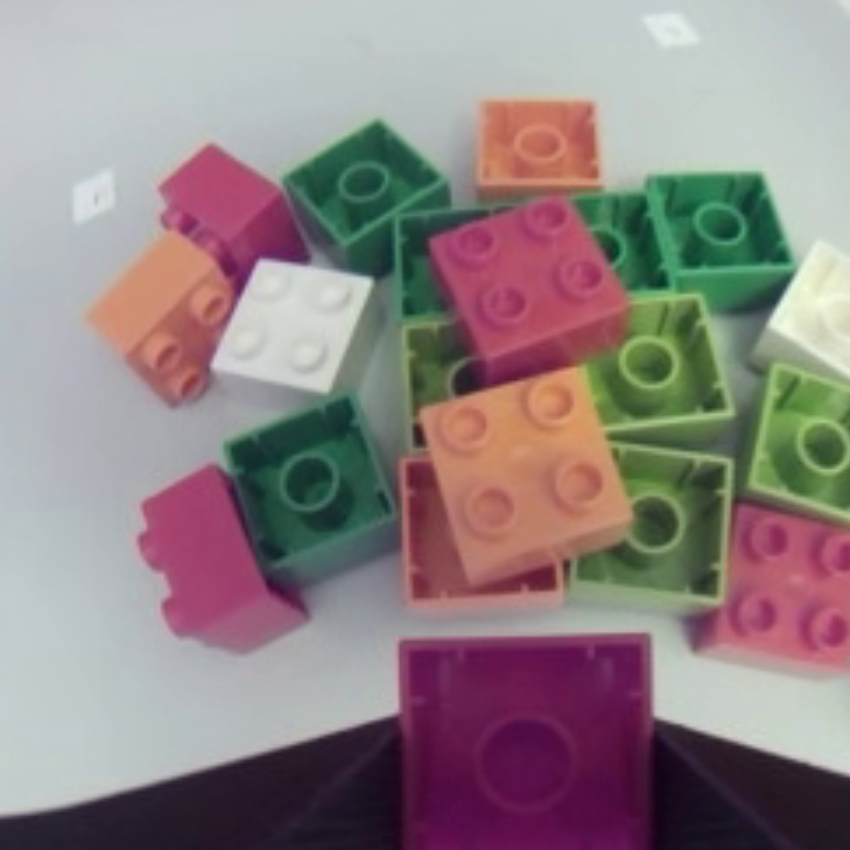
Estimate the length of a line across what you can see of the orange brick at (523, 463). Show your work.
True span ~ 3.4 cm
Endpoints: (500, 388), (554, 562)
Apparent span = sqrt((554 - 500)**2 + (562 - 388)**2) = 182 px
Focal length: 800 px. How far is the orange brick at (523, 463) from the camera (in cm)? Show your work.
Depth = focal length * true span / apparent span = 800 * 3.4 / 182 = 14.9 cm
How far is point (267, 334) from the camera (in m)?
0.174
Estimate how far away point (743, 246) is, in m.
0.184
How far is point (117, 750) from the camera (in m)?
0.167
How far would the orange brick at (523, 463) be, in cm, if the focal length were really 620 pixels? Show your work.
Depth = focal length * true span / apparent span = 620 * 3.4 / 182 = 11.6 cm
